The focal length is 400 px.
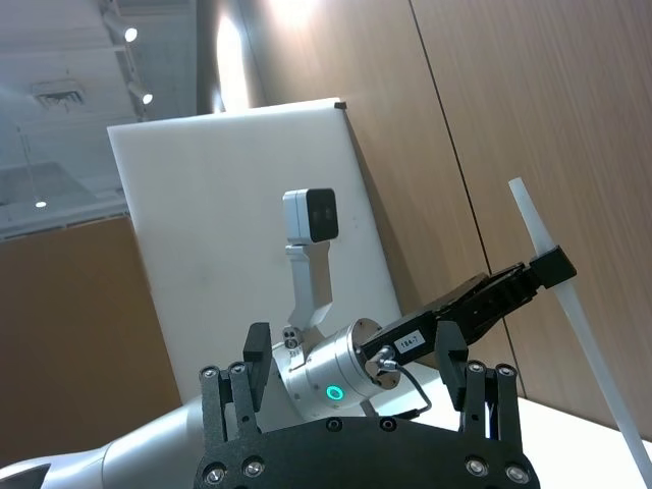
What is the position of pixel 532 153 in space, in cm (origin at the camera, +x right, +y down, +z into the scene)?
(27.3, -12.2, 53.1)

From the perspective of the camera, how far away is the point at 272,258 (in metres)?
0.899

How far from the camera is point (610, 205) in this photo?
0.450 m

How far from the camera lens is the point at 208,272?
0.849m

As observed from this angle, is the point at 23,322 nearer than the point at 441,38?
No

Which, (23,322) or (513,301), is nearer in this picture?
(513,301)

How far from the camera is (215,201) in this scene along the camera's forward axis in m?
0.868

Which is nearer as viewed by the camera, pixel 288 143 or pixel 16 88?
pixel 288 143

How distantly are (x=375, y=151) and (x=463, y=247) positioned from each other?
0.319 metres

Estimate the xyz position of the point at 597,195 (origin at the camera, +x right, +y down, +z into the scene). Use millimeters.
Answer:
(313, -58, 461)

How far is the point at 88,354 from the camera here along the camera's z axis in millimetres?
767

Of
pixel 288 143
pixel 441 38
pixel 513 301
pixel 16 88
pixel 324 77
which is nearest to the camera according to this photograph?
pixel 513 301

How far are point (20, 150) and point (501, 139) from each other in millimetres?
3857

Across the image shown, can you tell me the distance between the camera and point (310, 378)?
0.309 metres

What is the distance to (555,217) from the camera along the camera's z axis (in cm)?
52.1

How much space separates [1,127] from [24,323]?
3347mm

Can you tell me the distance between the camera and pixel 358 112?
36.80 inches

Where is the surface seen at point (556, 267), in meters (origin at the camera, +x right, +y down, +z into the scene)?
(0.131, 0.013, 0.227)

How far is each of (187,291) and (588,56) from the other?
0.764 meters

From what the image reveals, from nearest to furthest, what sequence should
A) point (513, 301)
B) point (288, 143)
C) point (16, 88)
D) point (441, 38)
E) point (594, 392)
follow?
point (513, 301), point (594, 392), point (441, 38), point (288, 143), point (16, 88)

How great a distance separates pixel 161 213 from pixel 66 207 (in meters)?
3.104

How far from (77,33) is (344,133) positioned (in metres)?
2.787

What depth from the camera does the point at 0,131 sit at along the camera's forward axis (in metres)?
3.160
